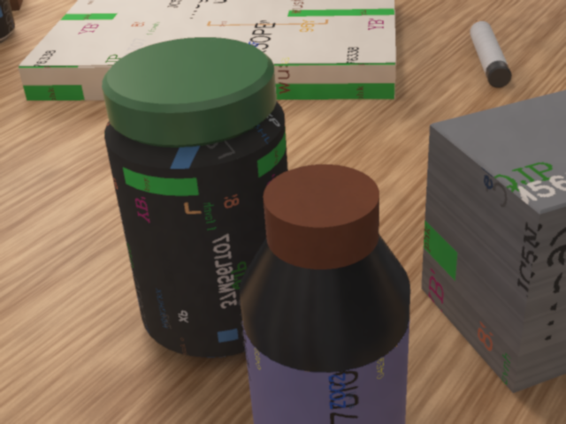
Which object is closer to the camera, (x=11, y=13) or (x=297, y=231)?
(x=297, y=231)

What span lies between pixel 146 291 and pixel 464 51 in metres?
0.317

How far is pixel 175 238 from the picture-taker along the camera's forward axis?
0.864 ft

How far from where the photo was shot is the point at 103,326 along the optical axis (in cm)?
31.9

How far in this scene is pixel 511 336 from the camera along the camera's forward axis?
268 millimetres

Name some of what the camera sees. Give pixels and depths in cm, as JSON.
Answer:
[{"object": "book", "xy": [286, 30], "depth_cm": 50.8}, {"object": "bottle", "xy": [325, 305], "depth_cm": 20.4}]

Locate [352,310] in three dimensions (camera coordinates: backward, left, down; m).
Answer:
(-0.204, -0.018, 0.025)

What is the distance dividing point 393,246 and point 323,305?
0.504 feet

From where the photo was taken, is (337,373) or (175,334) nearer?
(337,373)

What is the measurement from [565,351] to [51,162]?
28.0 centimetres

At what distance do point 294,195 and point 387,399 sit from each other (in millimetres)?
65

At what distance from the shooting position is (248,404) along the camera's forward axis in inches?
11.06

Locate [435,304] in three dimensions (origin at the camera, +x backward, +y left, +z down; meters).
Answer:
(-0.317, -0.060, 0.037)

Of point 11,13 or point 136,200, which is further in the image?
point 11,13

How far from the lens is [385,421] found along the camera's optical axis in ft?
0.751

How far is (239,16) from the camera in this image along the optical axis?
534mm

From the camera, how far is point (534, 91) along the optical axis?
46.9 cm

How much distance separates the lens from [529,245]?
24.4 centimetres
